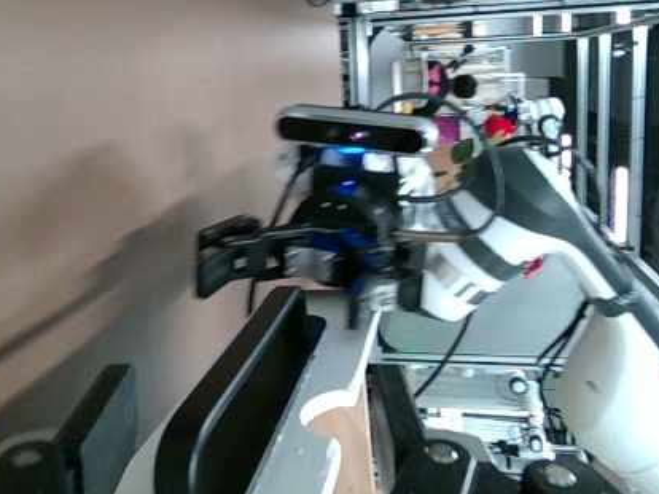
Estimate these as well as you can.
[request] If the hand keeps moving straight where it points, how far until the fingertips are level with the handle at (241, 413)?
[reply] approx. 0.074 metres
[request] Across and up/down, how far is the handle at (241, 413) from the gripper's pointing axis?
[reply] 0.010 metres to the left, then 0.045 metres down
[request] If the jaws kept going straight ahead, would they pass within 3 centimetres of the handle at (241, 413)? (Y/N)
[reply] N
